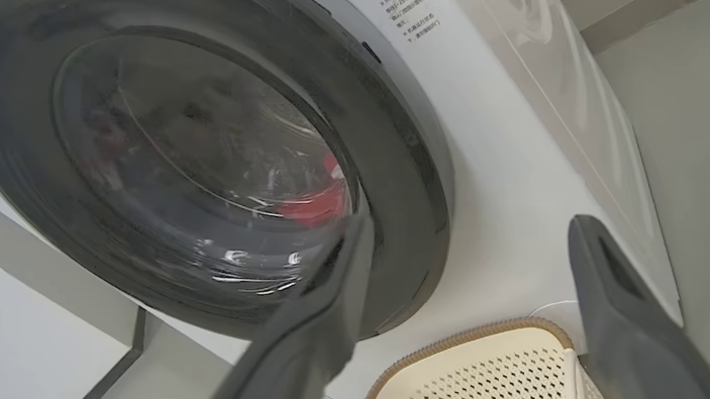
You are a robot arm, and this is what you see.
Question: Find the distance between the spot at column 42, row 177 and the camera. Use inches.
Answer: 22.7 inches.

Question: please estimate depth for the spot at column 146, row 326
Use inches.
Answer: 83.4 inches.

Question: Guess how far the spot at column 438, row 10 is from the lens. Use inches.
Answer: 14.0 inches.

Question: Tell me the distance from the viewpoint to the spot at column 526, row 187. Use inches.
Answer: 17.2 inches.

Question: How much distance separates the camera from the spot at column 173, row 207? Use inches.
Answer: 25.8 inches.

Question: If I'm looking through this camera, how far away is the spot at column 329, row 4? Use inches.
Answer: 14.4 inches.

